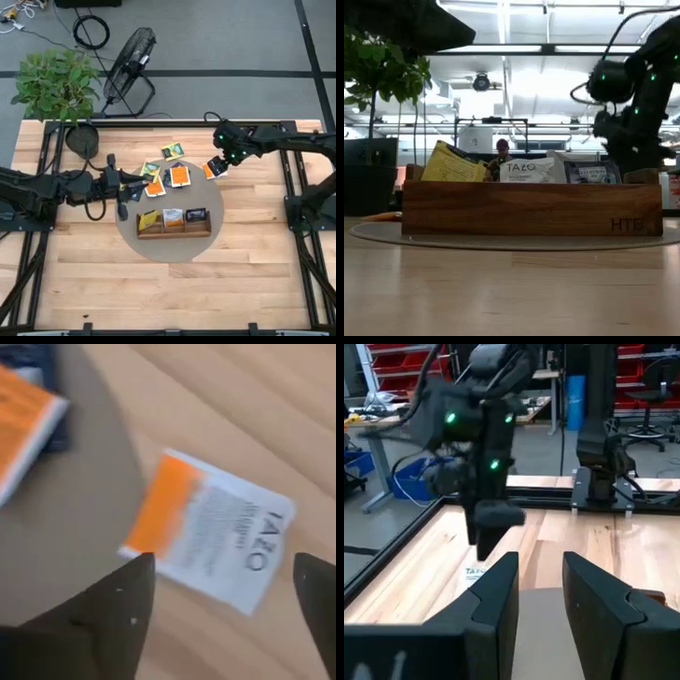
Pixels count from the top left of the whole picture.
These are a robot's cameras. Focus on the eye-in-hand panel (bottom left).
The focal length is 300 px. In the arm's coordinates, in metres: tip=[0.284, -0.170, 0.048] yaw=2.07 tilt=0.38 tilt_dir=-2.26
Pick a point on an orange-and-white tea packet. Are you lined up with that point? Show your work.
Orange-and-white tea packet: pixel (209, 531)
Going straight down, the gripper lands at: (233, 546)
Offset right in the image: about -0.013 m
Offset up in the image: about 0.008 m
Image right, in the arm's axes = (cos(yaw), sin(yaw)) = (cos(2.07), sin(2.07)) = (-0.479, 0.878)
Image up, in the arm's axes = (-sin(yaw), cos(yaw)) = (-0.878, -0.479)
Move = offset right * image right + offset up * image up = -0.013 * (-0.479, 0.878) + 0.008 * (-0.878, -0.479) = (-0.001, -0.015) m
New position = tip + move = (0.284, -0.170) + (-0.001, -0.015) = (0.283, -0.185) m
Distance to move = sqrt((-0.001)^2 + (-0.015)^2) = 0.015 m
Lined up (within 0.02 m)? 0.015 < 0.02, so yes
